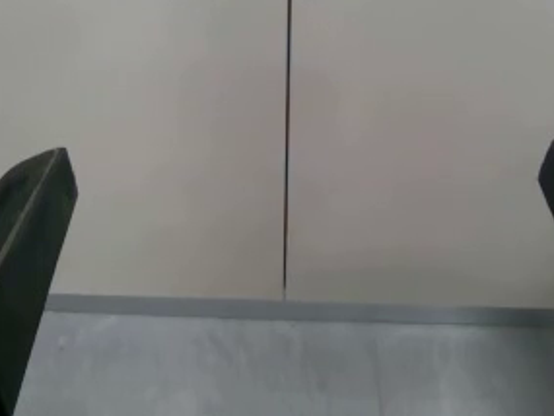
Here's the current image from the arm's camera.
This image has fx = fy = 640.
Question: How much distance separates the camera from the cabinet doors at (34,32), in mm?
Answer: 526mm

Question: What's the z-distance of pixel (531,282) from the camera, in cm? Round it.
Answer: 77cm

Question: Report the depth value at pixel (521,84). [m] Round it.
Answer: 0.56m

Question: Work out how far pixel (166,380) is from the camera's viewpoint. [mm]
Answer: 871mm

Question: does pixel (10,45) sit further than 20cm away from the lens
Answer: yes

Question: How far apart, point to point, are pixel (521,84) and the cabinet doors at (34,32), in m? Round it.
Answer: 0.42m

